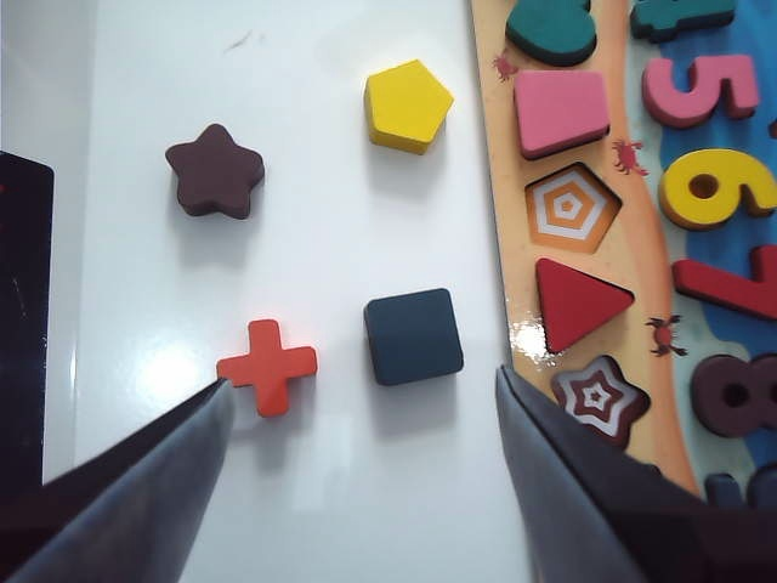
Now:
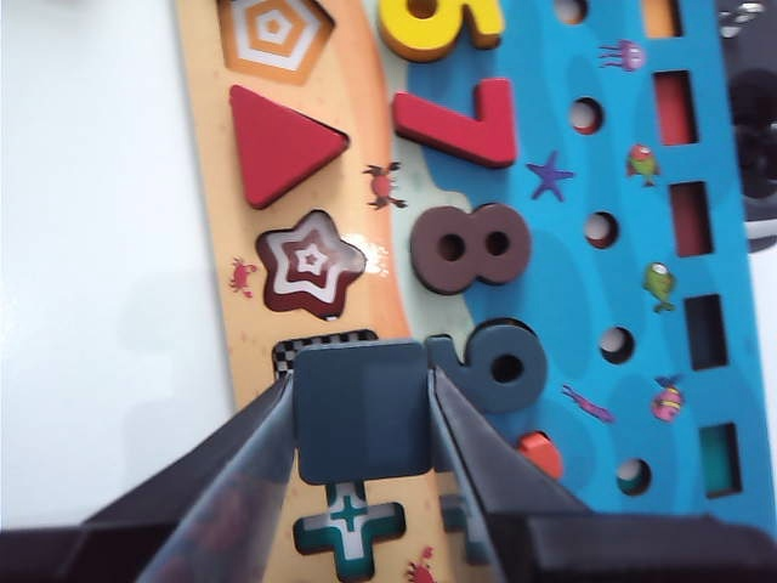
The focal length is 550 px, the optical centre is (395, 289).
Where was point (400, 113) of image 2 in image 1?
[682, 276]
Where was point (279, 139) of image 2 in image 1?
[576, 298]
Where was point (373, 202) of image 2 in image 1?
[655, 349]
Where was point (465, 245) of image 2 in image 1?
[749, 394]
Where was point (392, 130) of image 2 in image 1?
[673, 288]
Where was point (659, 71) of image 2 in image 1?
out of view
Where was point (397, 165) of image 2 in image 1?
[678, 318]
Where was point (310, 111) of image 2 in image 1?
[598, 273]
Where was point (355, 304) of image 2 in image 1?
[638, 439]
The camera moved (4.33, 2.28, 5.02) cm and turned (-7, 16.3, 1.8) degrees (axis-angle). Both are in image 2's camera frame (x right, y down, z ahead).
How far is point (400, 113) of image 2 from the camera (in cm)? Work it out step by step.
Same point in image 1: (682, 276)
Lens distortion: small
Without the rotation = (682, 276) rotated by (7, -16.3, -1.8) degrees = (505, 206)
Disparity in x = 505 - 400 = 105 px
Pixels from centre = 505 - 395 = 110 px
Depth = (focal length * move right - pixels from centre * move ahead) / disparity = (550 * 4.33 - 110 * 5.02) / 105 = (2381.5 - 552.2) / 105 = 1829.3 / 105 = 17.4 cm
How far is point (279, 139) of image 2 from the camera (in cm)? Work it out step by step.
Same point in image 1: (576, 298)
Lens distortion: small
Without the rotation = (576, 298) rotated by (7, -16.3, -1.8) degrees = (413, 228)
Disparity in x = 413 - 279 = 134 px
Pixels from centre = 413 - 395 = 18 px
Depth = (focal length * move right - pixels from centre * move ahead) / disparity = (550 * 4.33 - 18 * 5.02) / 134 = (2381.5 - 90.36) / 134 = 2291.14 / 134 = 17.1 cm
